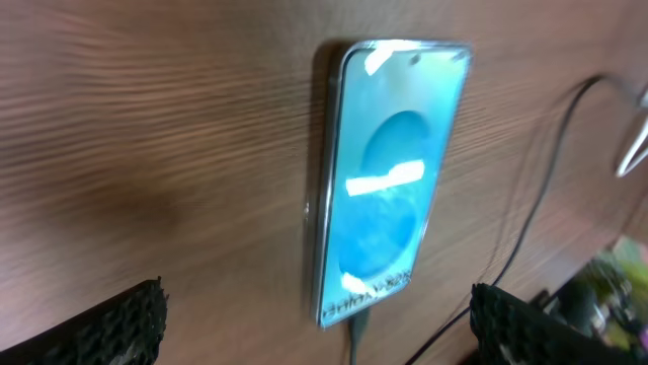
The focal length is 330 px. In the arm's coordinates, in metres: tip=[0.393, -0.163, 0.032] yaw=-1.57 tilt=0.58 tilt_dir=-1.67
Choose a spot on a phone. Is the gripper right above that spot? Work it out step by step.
Phone: at (390, 183)
Going straight down, the gripper lands at: (256, 218)
Error right in the image ≈ 0.063 m
Error up in the image ≈ 0.002 m
Image right, in the arm's axes = (cos(yaw), sin(yaw)) = (cos(-1.57), sin(-1.57)) = (0.001, -1.000)
Image up, in the arm's axes = (-sin(yaw), cos(yaw)) = (1.000, 0.001)
Move = error right × image right + error up × image up = 0.063 × (0.001, -1.000) + 0.002 × (1.000, 0.001) = (0.002, -0.063) m
New position = tip + move = (0.393, -0.163) + (0.002, -0.063) = (0.395, -0.226) m
Length of the move = √(0.002² + (-0.063)²) = 0.063 m
Lined up (within 0.02 m)? 0.063 ≥ 0.02, so no
